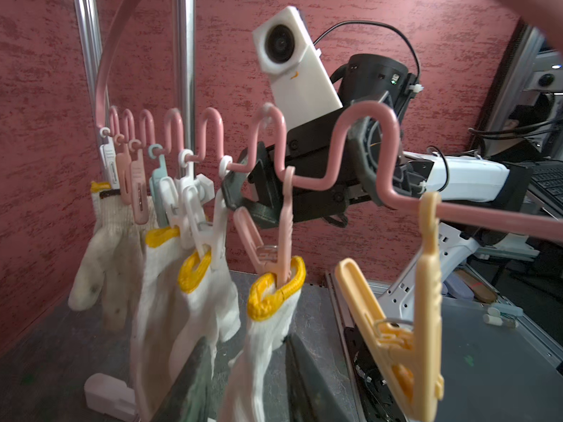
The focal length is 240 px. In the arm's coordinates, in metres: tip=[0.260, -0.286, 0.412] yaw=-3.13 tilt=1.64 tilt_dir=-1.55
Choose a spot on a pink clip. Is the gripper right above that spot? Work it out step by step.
Pink clip: at (282, 235)
Going straight down, the gripper lands: below the picture
Offset right in the picture ≈ 0.015 m
Offset up in the picture ≈ 0.038 m
Picture right, in the arm's axes = (cos(yaw), sin(yaw)) = (cos(-3.13), sin(-3.13)) = (-1.000, -0.012)
Picture up, in the arm's axes = (-sin(yaw), cos(yaw)) = (0.012, -1.000)
Move = offset right × picture right + offset up × picture up = 0.015 × (-1.000, -0.012) + 0.038 × (0.012, -1.000) = (-0.015, -0.038) m
New position = tip + move = (0.260, -0.286) + (-0.015, -0.038) = (0.245, -0.324) m
Distance to move = √((-0.015)² + (-0.038)²) = 0.041 m
Lined up (within 0.02 m)? 0.041 ≥ 0.02, so no
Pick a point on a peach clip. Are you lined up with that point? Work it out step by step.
Peach clip: at (401, 331)
Going straight down, the gripper lands: below the picture
Offset right in the picture ≈ 0.054 m
Offset up in the picture ≈ -0.005 m, ignoring height (the point only appears above the landing spot because of the viewpoint)
Picture right, in the arm's axes = (cos(yaw), sin(yaw)) = (cos(-3.13), sin(-3.13)) = (-1.000, -0.012)
Picture up, in the arm's axes = (-sin(yaw), cos(yaw)) = (0.012, -1.000)
Move = offset right × picture right + offset up × picture up = 0.054 × (-1.000, -0.012) + (-0.005) × (0.012, -1.000) = (-0.054, 0.004) m
New position = tip + move = (0.260, -0.286) + (-0.054, 0.004) = (0.206, -0.282) m
Distance to move = √((-0.054)² + 0.004²) = 0.054 m
Lined up (within 0.02 m)? 0.054 ≥ 0.02, so no
